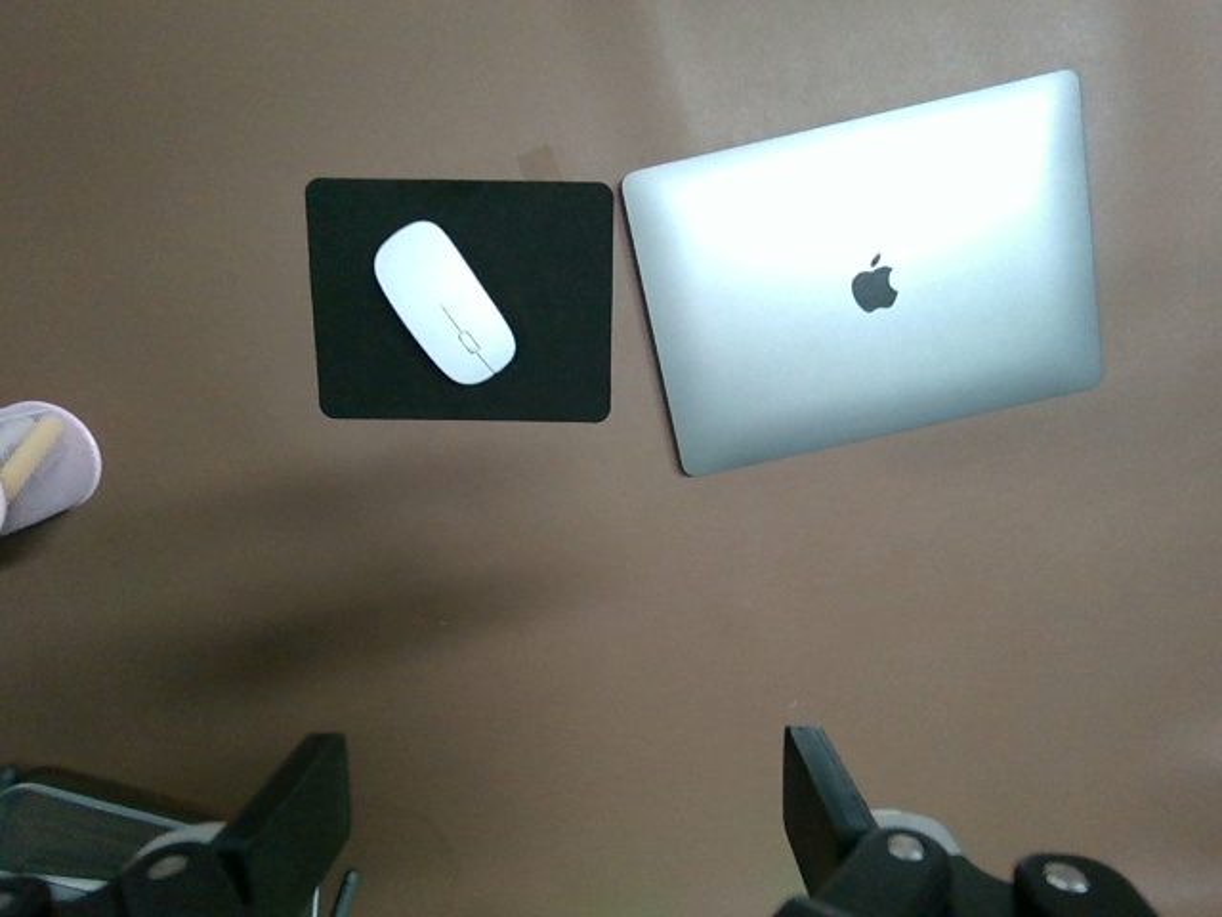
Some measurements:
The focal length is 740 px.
Question: Any idea how wide the silver-grey laptop is? Report lengths in centimeters.
Answer: 21.0 centimetres

Question: Tell me the actual length of the silver-grey laptop. Report lengths in centimeters.
Answer: 30.1 centimetres

